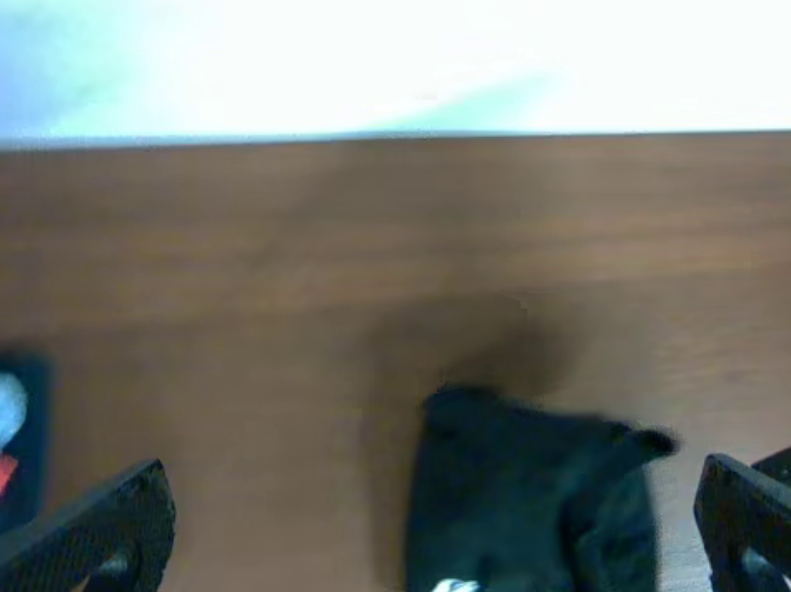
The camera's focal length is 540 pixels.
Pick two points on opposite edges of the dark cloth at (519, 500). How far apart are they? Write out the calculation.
True size ~ 17.9 cm
Edge pixels: (412, 486), (653, 518)
Size in the image = sqrt((653 - 412)**2 + (518 - 486)**2) = 243 px
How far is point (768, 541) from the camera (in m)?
0.08
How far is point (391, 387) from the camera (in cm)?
40.7
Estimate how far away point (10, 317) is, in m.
0.37
